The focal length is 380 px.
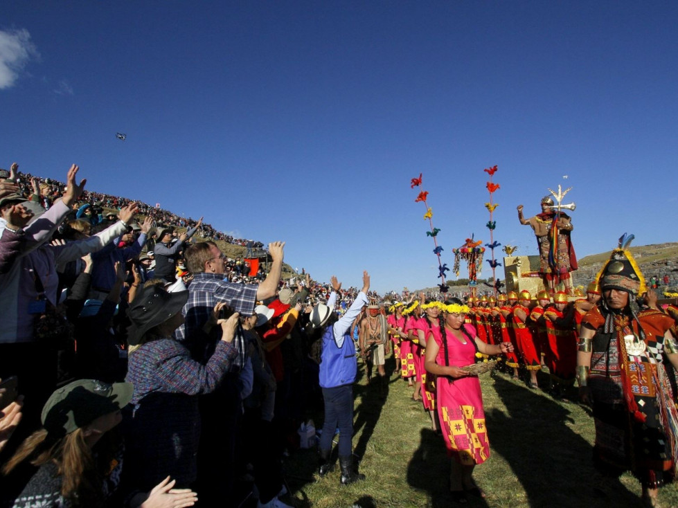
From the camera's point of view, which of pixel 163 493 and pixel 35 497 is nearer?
pixel 35 497

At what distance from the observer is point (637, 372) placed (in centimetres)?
365

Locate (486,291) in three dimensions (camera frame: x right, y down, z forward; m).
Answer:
(10.07, 2.59, 26.10)

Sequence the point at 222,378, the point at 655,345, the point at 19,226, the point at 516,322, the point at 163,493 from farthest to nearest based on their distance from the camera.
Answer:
the point at 516,322 > the point at 655,345 > the point at 19,226 > the point at 222,378 > the point at 163,493

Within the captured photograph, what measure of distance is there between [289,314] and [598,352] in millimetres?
3473

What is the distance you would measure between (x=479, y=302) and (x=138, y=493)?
11.2 metres

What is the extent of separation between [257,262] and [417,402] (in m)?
4.54

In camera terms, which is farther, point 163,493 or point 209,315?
point 209,315

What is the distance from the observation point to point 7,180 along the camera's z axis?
113 inches

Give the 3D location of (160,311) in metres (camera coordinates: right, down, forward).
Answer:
(-1.10, 0.36, 2.38)

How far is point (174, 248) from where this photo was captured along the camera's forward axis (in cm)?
706

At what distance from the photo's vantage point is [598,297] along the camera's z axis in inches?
207

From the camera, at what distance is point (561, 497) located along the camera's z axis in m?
4.04

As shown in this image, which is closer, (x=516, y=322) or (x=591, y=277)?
(x=516, y=322)

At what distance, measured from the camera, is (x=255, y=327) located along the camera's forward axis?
4.39m

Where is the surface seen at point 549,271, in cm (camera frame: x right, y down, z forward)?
(455, 39, 825)

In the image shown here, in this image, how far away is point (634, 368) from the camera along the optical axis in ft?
12.0

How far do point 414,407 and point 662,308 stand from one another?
450 centimetres

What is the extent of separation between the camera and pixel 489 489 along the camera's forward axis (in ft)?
14.0

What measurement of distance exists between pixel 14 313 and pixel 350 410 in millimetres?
3515

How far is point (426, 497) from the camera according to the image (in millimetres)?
4200

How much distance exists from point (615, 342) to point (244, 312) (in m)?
3.64

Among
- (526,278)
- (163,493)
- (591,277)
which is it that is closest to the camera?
(163,493)
